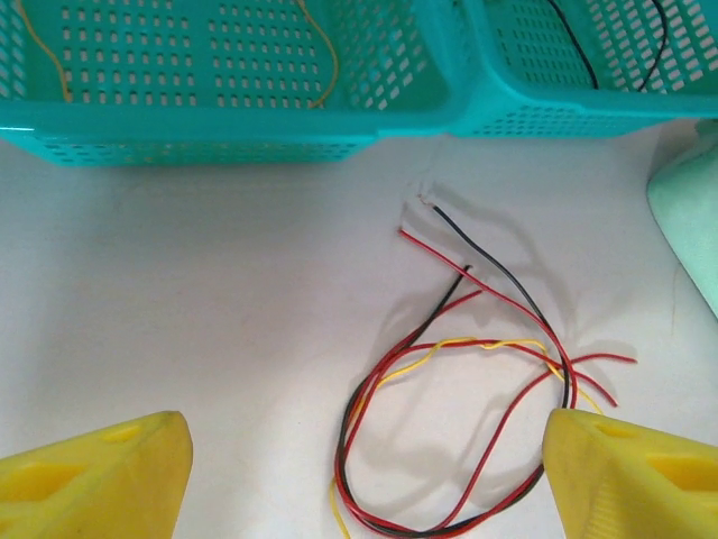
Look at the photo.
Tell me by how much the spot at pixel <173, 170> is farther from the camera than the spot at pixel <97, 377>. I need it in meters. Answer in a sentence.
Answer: The spot at pixel <173, 170> sits 0.042m further back.
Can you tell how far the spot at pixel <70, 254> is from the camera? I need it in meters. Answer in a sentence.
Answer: The spot at pixel <70, 254> sits about 0.251m away.
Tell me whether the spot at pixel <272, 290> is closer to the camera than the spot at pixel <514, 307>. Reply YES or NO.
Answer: YES
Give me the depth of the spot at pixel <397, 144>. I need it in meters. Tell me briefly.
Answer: Approximately 0.342m.
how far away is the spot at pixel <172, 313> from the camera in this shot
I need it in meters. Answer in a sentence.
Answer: It's roughly 0.260m from the lens.
